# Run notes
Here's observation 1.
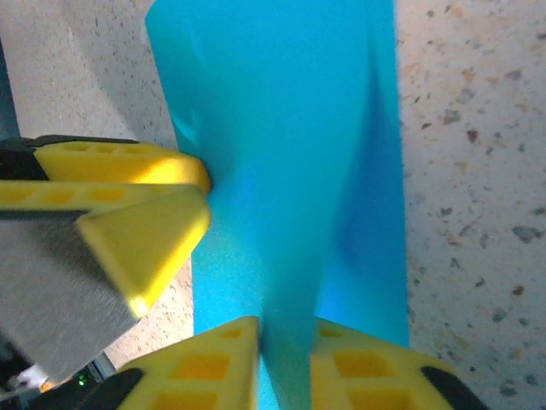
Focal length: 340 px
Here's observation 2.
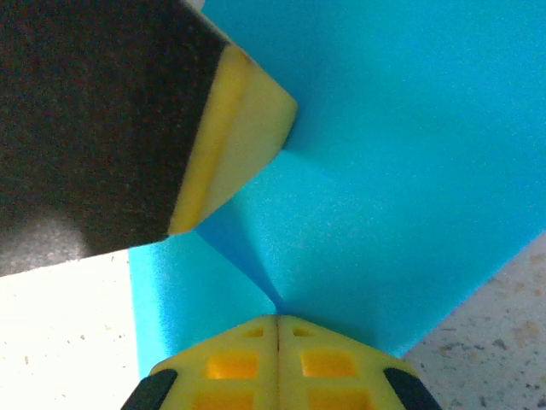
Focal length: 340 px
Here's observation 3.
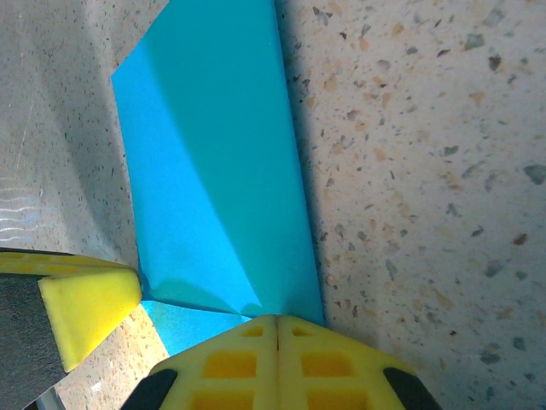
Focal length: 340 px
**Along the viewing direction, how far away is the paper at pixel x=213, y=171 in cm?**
11.3

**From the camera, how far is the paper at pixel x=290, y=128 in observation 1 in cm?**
9.8

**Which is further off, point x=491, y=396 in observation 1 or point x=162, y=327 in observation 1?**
point x=162, y=327 in observation 1

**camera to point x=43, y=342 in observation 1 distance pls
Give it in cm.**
8.7

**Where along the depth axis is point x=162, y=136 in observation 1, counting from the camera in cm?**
16.3

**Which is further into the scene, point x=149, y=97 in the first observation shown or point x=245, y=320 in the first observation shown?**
point x=149, y=97 in the first observation shown

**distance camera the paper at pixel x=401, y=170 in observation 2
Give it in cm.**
7.6

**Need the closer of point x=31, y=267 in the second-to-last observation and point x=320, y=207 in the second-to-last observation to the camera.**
point x=31, y=267 in the second-to-last observation

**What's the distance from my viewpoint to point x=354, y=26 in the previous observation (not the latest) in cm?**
7.7

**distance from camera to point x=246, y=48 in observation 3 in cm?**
9.7

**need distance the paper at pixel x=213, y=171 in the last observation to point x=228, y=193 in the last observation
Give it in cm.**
1.0

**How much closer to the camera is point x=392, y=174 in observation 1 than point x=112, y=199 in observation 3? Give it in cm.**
9.0

